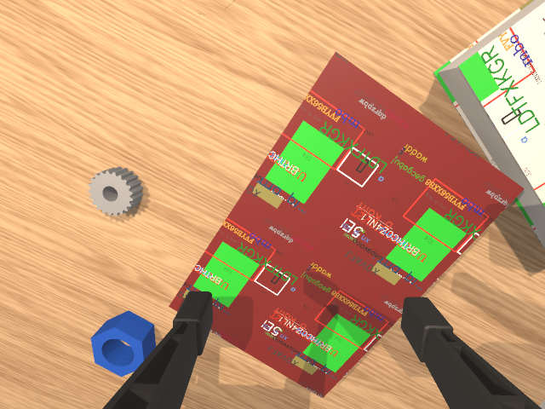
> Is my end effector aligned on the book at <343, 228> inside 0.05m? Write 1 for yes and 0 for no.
1
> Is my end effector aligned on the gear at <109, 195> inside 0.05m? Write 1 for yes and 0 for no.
0
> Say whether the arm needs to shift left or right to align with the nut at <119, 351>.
left
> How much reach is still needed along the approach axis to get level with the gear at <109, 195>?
107mm
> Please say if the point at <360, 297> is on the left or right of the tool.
right
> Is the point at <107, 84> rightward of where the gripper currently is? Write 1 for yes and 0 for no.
0
